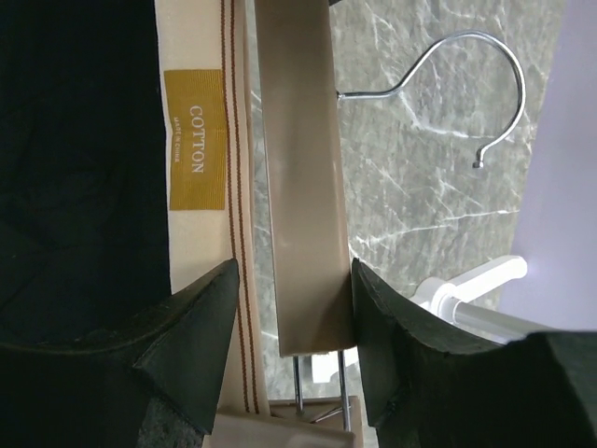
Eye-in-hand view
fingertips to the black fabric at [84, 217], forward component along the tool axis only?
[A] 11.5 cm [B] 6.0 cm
B
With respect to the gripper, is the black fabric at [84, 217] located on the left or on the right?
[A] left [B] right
A
